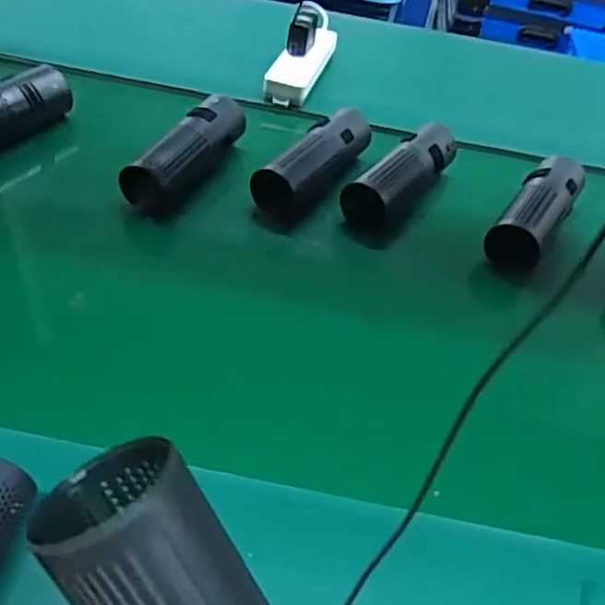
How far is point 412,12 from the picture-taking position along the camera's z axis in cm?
232.0

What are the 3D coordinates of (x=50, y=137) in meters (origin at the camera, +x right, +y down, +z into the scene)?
(-0.296, -0.193, 0.745)

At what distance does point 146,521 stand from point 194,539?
25 millimetres

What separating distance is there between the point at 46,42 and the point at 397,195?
1.863 feet

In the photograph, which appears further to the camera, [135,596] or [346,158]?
[346,158]

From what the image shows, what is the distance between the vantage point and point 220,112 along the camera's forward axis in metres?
0.691

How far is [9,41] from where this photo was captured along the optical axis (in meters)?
0.865

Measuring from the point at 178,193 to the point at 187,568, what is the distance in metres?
0.480

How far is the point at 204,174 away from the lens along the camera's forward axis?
0.676m

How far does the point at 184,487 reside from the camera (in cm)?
21.2

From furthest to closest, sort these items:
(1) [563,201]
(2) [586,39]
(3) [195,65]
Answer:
(2) [586,39], (3) [195,65], (1) [563,201]

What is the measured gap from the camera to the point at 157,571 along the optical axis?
0.193m

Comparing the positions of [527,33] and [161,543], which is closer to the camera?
[161,543]

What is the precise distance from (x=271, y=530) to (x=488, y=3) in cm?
167.6

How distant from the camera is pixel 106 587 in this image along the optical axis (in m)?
0.192

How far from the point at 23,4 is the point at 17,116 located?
0.301 meters

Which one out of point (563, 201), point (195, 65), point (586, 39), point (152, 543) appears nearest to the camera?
point (152, 543)

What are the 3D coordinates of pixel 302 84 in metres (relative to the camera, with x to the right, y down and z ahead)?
(0.001, -0.278, 0.809)

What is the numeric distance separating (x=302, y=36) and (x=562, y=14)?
119.9 centimetres

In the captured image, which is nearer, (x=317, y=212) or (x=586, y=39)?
(x=317, y=212)

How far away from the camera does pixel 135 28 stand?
0.922 metres

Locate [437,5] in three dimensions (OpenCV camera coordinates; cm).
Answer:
(49.0, -107.8, 230.3)

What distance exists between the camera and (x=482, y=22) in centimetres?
174.6
